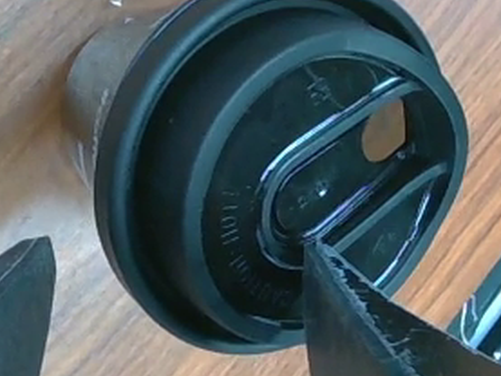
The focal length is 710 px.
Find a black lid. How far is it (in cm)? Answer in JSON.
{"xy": [236, 159], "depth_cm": 14.4}
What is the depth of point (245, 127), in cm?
14.3
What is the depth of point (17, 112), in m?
0.227
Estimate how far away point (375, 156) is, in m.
0.166
